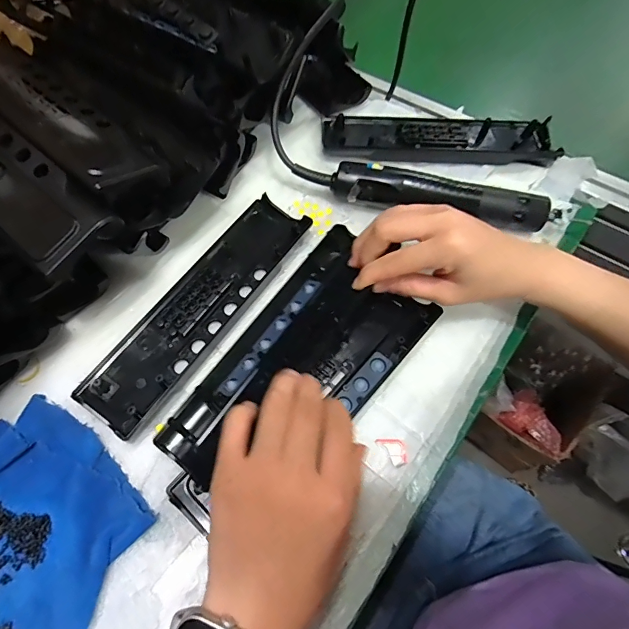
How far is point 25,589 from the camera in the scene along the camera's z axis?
0.26 meters

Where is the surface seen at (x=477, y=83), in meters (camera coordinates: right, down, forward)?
(0.420, -0.604, 1.137)

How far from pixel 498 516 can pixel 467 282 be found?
273 millimetres

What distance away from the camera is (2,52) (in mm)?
352

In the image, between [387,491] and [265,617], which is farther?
[387,491]

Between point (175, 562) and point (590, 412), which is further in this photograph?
point (590, 412)

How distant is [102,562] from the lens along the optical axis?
0.27 m

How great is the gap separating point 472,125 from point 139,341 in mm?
423

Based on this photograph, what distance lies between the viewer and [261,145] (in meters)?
0.47

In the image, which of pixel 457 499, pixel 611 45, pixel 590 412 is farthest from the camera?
pixel 590 412

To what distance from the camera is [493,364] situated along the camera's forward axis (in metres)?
0.36

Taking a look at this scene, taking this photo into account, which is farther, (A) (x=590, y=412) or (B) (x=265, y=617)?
(A) (x=590, y=412)

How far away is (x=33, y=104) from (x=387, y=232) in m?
0.29

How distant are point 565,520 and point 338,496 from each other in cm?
111.4

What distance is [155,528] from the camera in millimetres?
286

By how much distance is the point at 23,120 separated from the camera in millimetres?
299

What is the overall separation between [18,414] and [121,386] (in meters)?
0.08

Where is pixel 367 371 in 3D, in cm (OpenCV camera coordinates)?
(4.1, 4.6, 34.2)

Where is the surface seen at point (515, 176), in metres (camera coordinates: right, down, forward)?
(0.207, -0.143, 0.455)

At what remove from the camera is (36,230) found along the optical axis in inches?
11.01

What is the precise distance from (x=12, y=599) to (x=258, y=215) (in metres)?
0.35

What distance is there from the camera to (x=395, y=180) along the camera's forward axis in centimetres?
40.1

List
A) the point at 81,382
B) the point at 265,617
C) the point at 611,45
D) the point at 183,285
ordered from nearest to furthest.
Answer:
the point at 265,617, the point at 81,382, the point at 183,285, the point at 611,45
